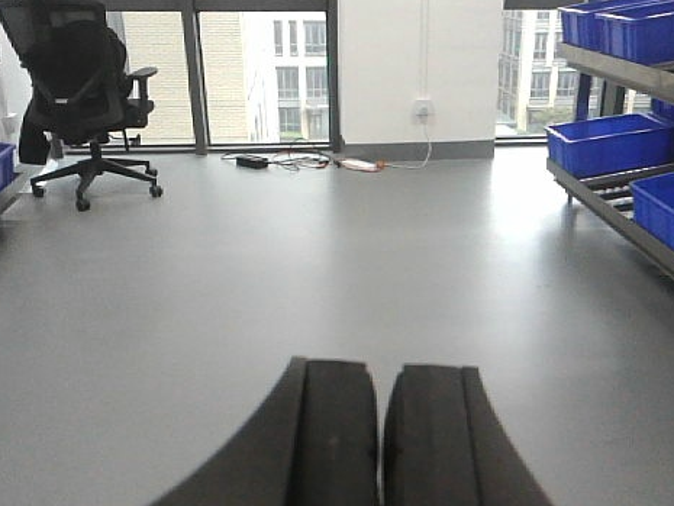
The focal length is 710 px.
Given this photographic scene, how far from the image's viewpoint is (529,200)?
3339mm

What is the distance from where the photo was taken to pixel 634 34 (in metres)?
2.520

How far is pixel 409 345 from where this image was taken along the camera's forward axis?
2.129m

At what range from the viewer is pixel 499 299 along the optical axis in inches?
94.55

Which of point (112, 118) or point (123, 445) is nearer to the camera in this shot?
point (123, 445)

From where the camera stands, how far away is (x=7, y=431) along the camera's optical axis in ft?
5.962

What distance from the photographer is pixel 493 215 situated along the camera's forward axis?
3.175 m

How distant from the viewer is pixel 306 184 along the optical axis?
12.008 ft

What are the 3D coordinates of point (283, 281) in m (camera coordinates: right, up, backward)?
(-0.188, -0.102, -2.582)

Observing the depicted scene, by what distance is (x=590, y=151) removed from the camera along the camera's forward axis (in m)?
2.993

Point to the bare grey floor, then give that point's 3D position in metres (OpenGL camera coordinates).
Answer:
(352, 271), at (0.057, -0.068, -2.650)

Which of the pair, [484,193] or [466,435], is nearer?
[466,435]

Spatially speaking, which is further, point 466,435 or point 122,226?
point 122,226

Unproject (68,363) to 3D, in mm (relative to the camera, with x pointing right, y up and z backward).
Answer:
(-746, -308, -2108)

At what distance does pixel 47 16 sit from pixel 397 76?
69.34 inches

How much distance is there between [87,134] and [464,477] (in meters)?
3.499

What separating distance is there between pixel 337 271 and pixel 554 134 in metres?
1.216

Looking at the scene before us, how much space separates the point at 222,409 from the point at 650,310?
136.0cm
